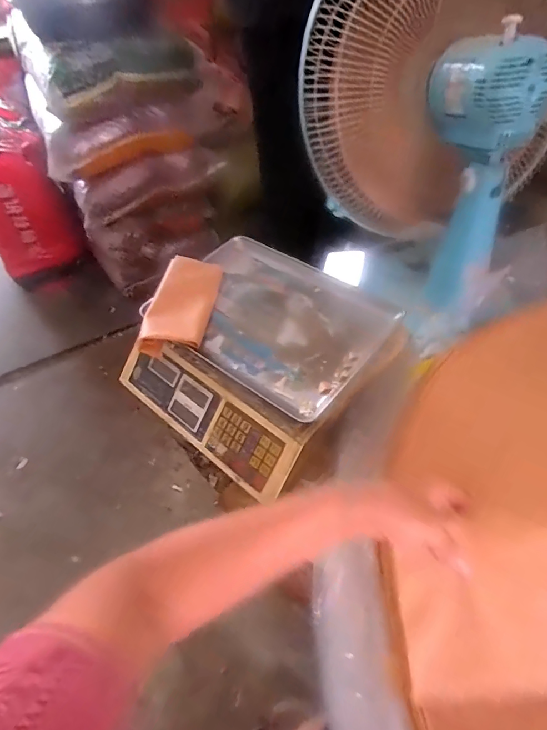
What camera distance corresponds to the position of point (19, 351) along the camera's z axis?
1.650m

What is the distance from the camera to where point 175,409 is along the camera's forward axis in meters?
0.639

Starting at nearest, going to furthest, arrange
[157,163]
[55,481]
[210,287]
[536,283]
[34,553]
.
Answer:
[210,287]
[536,283]
[34,553]
[55,481]
[157,163]

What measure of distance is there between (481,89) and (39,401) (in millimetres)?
1281

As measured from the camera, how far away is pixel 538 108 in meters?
0.495

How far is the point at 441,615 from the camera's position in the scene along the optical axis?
0.374m

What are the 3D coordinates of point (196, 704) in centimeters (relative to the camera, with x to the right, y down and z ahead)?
(-14.3, 63.4, 80.0)

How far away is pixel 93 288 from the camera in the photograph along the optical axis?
5.545 feet

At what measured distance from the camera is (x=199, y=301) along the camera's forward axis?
654mm

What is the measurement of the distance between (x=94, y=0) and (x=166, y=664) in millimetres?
1542

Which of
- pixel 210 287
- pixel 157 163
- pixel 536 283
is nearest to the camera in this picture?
pixel 210 287

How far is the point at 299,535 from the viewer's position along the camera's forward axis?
377 mm

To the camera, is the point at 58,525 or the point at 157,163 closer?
the point at 58,525

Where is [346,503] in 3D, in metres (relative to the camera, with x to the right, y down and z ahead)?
(0.066, 0.125, 0.387)

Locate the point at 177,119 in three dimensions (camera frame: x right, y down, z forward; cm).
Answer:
(-27.5, -70.4, 123.7)

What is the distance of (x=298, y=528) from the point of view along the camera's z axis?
37.7 centimetres

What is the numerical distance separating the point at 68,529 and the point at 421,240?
3.367 feet

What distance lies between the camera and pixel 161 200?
4.488 ft

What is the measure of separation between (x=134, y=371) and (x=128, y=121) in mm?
856

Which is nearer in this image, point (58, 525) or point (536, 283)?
point (536, 283)

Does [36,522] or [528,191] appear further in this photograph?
[36,522]

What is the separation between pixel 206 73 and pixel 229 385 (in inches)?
41.67

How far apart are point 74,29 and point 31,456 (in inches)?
43.98
